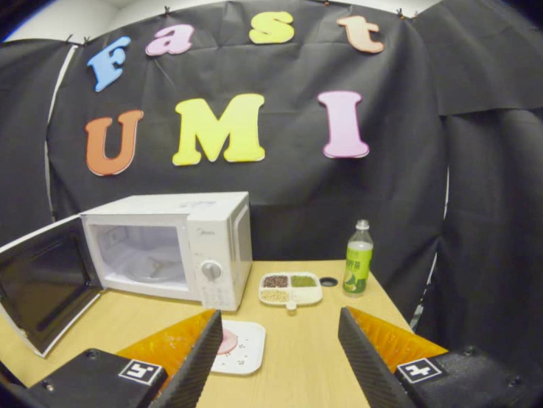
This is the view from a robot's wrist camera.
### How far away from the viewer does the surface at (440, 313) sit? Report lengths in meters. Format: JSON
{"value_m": 0.703}

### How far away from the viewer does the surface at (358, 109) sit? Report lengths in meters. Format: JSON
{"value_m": 0.752}

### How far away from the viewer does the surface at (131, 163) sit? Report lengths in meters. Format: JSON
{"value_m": 0.807}

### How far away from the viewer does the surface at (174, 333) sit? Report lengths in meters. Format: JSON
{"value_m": 0.099}

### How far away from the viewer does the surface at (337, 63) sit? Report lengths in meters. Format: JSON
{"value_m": 0.730}

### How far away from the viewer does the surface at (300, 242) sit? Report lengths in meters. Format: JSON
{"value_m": 0.834}

